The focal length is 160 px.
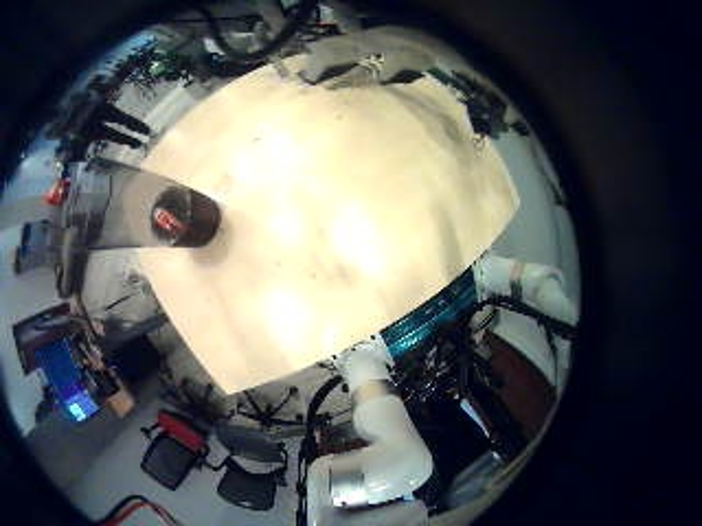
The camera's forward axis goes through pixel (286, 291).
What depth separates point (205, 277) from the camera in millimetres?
351

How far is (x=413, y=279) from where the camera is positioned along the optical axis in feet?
0.914

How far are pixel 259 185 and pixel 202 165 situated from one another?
16.2 cm

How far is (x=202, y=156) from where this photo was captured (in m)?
0.287

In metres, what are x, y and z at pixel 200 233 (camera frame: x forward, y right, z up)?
(0.278, -0.161, 0.110)

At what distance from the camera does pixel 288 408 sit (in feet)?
4.602

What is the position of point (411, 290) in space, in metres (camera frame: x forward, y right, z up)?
(0.284, 0.255, 0.002)

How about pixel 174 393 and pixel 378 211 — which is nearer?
pixel 378 211

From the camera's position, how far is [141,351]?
1.352 metres

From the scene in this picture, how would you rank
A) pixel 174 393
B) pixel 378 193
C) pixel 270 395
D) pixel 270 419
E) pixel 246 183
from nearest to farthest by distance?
pixel 378 193 < pixel 246 183 < pixel 270 419 < pixel 270 395 < pixel 174 393

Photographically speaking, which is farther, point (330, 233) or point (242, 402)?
point (242, 402)

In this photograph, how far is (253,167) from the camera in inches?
11.06

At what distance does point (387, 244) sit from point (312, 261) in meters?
0.149

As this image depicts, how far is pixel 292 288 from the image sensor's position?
324 mm

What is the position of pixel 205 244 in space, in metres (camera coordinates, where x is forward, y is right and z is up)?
(0.325, -0.175, 0.102)

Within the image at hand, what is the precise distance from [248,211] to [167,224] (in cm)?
15.7

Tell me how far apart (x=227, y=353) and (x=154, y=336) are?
1.720 meters

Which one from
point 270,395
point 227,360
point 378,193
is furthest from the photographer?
point 270,395

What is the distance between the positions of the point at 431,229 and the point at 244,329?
1.505 ft

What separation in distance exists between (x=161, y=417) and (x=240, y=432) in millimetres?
788

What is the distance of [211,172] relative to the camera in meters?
0.294

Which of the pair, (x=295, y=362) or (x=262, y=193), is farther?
(x=295, y=362)

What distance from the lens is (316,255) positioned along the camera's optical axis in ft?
0.991
